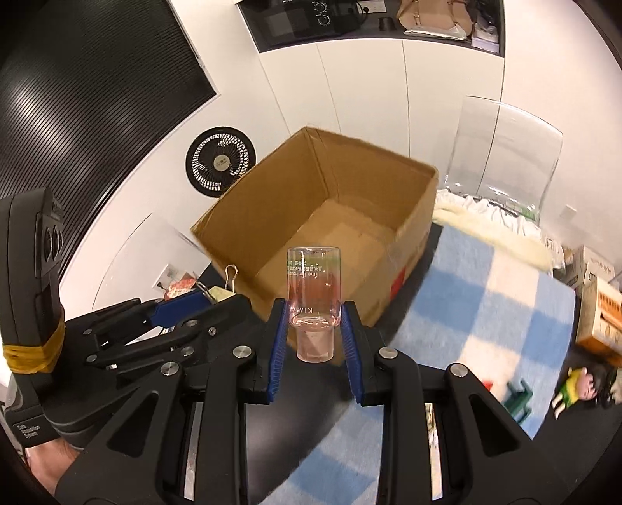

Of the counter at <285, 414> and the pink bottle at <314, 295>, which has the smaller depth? The pink bottle
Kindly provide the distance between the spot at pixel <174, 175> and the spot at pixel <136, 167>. Approx. 216 millimetres
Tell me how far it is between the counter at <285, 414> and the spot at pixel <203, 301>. Approx. 327 millimetres
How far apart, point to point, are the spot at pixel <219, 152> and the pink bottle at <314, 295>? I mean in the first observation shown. Approx. 680 millimetres
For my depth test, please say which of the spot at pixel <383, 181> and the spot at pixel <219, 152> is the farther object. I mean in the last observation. The spot at pixel <219, 152>
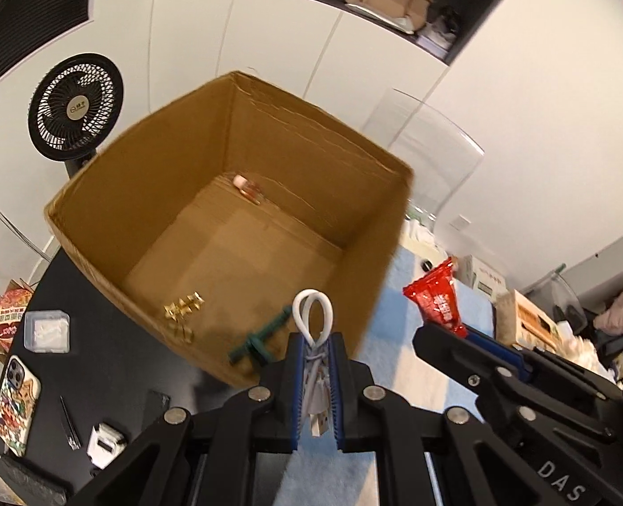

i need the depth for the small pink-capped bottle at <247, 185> Approx. 440 millimetres
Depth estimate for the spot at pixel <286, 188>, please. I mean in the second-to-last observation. Approx. 461 millimetres
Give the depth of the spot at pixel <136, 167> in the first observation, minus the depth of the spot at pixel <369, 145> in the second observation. 538 millimetres
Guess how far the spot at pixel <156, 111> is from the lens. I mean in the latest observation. Approx. 217 millimetres
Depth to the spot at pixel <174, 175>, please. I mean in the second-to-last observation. Approx. 1021 millimetres
